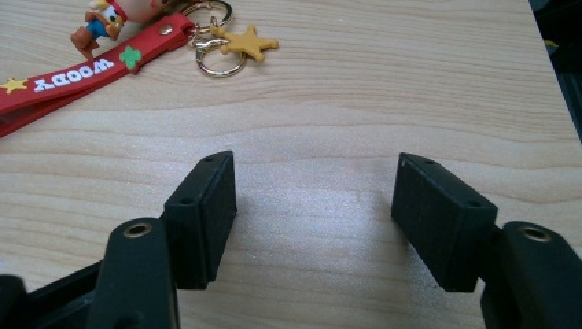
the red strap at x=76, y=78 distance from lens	5.1 inches.
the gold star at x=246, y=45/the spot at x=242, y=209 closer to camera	The spot at x=242, y=209.
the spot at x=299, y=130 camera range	4.9 inches.
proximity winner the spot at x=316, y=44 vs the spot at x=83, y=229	The spot at x=83, y=229.
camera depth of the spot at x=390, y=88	5.3 inches.
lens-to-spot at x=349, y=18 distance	6.3 inches.
